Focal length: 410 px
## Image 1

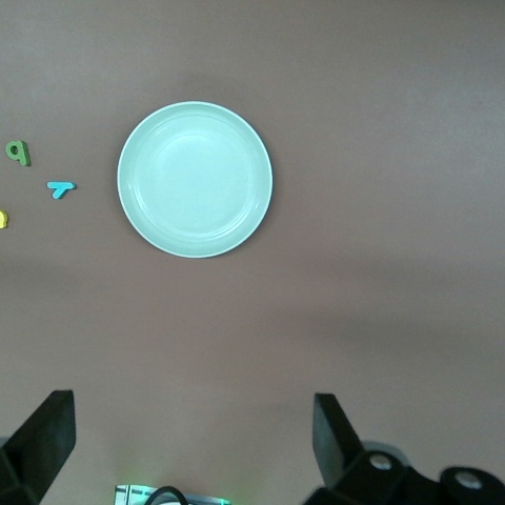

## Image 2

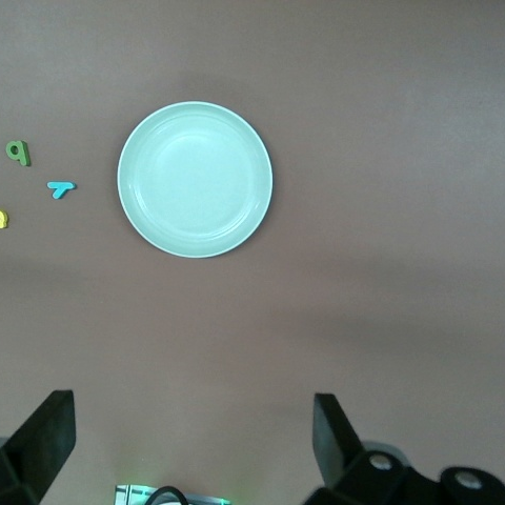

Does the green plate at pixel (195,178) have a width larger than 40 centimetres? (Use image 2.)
no
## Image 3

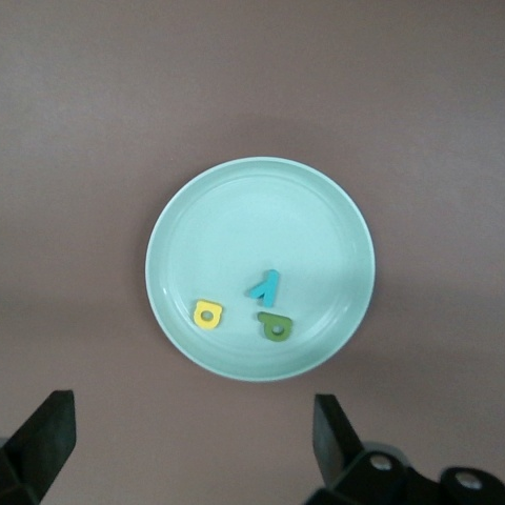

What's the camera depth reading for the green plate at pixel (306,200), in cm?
35.8
